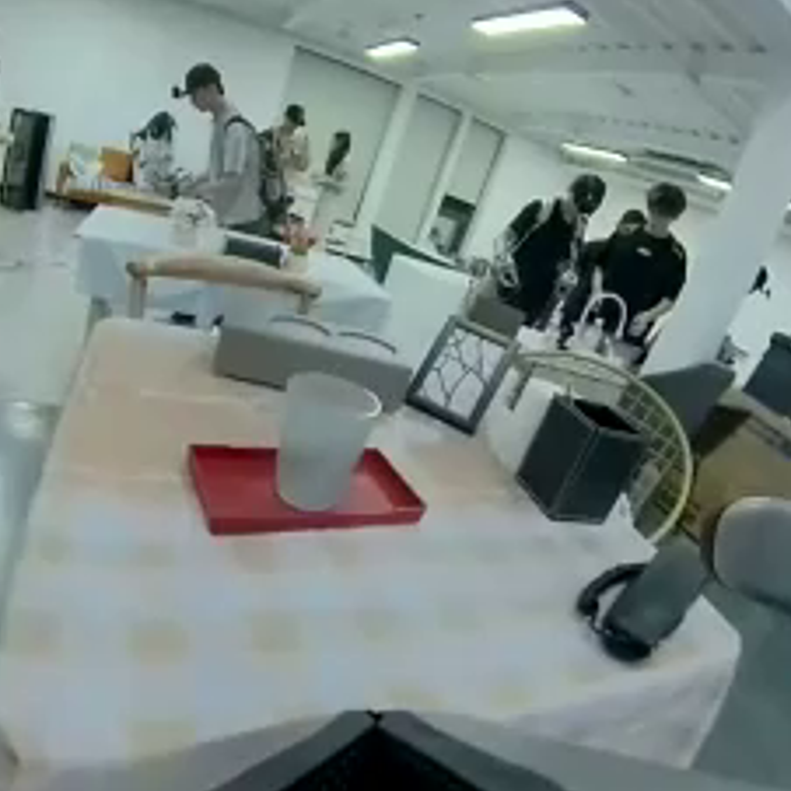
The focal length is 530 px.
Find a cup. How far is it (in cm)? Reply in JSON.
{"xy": [330, 414], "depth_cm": 40.4}
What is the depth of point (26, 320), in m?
2.604
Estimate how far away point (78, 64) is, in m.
4.125
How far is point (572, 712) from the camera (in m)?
0.342
